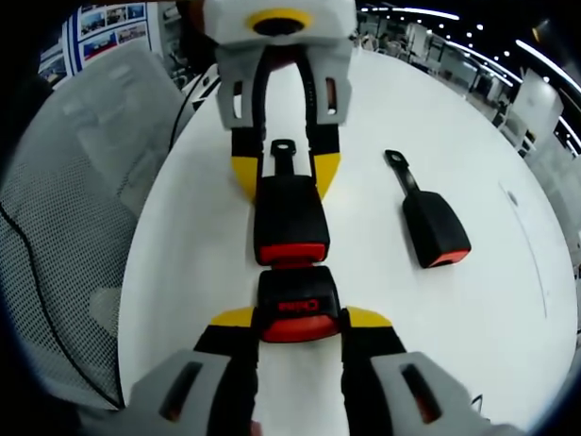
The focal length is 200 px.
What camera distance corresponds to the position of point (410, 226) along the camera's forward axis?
0.156 meters

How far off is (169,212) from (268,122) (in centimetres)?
17.9

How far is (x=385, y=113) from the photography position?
30.1 cm

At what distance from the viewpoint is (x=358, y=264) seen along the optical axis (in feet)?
0.473

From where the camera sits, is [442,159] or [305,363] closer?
[305,363]

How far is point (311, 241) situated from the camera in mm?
122

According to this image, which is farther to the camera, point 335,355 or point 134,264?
point 134,264

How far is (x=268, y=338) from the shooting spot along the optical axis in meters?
0.098

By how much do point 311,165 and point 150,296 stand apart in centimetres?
16.7

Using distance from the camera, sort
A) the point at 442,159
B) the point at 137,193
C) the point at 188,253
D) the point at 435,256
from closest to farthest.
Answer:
the point at 435,256
the point at 188,253
the point at 137,193
the point at 442,159

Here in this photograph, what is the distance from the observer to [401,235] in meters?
0.159

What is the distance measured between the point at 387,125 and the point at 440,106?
0.399 meters

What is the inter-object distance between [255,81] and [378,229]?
152mm

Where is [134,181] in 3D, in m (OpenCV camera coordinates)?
(-0.203, -0.048, 0.198)

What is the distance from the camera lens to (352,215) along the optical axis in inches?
6.69

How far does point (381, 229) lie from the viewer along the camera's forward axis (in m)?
0.162

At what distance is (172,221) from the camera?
16.3 centimetres

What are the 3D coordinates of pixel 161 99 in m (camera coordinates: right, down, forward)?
(-0.204, -0.188, 0.226)

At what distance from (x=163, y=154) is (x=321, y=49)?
261 millimetres

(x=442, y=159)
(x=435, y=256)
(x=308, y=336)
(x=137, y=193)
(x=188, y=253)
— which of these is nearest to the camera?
(x=308, y=336)

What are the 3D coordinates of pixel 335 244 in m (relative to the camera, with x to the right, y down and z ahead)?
(0.035, 0.021, 0.154)

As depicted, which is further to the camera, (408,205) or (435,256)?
(408,205)

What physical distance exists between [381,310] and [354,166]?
14.9cm
